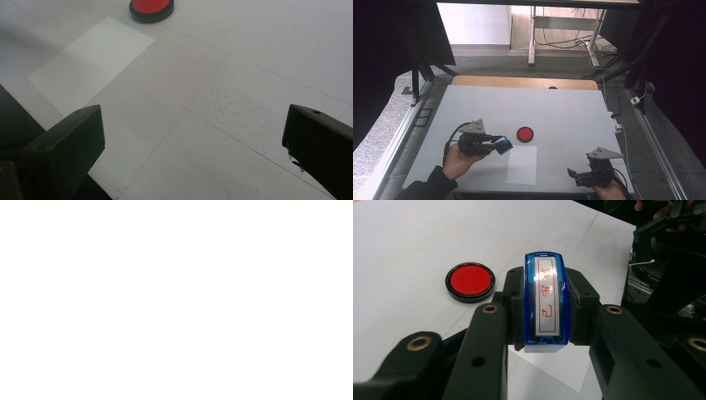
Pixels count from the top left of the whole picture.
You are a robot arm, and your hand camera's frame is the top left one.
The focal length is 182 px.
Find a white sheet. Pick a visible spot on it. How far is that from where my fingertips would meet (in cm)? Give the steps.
Where the fingertips would meet: at (190, 110), depth: about 11.2 cm
White sheet: at (89, 62), depth: about 24.2 cm
Forward = object depth - fingertip depth = 24.2 - 11.2 = 13.0 cm
Right of the fingertips: about -12.5 cm
Down from the fingertips: about -5.6 cm
Straight-line distance = sqrt(forward^2 + right^2 + down^2) = sqrt(13.0^2 + (-12.5)^2 + (-5.6)^2) = 18.9 cm
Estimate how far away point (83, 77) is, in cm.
23.0
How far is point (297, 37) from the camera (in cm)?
22.4
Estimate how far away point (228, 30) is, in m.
0.244
